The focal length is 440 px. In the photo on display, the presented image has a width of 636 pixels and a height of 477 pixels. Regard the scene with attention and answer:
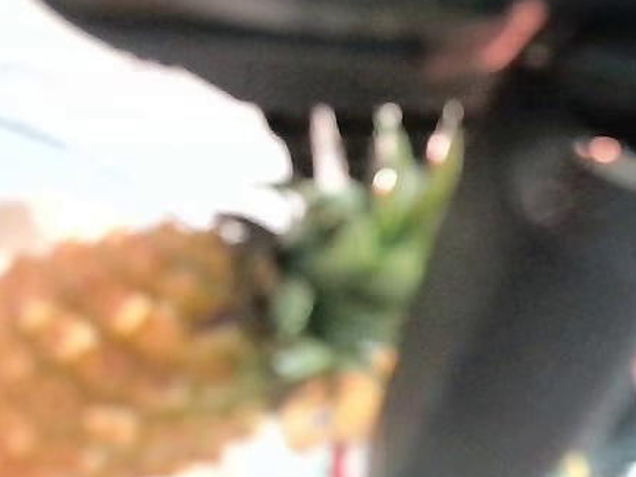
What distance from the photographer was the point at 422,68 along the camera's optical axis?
64 millimetres

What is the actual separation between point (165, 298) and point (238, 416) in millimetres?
40

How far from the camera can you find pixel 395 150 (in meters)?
0.113

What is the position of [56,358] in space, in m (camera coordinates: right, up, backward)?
(-0.064, -0.030, -0.123)

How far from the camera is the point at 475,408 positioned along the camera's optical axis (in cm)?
6.0

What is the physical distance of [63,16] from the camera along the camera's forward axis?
0.223 feet

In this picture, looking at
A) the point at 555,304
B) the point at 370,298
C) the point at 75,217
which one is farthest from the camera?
the point at 75,217

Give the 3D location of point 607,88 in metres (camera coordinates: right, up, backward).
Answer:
(0.034, 0.018, -0.047)

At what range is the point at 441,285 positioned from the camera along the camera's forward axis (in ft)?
0.197

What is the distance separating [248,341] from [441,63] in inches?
3.74

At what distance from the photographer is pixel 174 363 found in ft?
0.416

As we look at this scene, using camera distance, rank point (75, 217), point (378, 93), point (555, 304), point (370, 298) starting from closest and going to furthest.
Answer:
point (555, 304) < point (378, 93) < point (370, 298) < point (75, 217)

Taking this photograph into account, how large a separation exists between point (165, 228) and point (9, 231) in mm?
65

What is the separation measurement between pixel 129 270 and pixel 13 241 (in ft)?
0.208

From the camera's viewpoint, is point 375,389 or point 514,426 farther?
point 375,389

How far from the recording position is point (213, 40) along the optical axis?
67mm

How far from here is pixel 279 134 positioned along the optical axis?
4.24 inches

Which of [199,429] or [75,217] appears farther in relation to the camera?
[75,217]

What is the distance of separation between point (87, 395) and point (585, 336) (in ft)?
0.388

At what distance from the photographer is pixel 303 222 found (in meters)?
0.129

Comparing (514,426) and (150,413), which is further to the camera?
(150,413)

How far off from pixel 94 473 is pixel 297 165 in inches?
3.78

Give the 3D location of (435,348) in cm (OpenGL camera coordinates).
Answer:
(1.7, -1.6, -6.1)
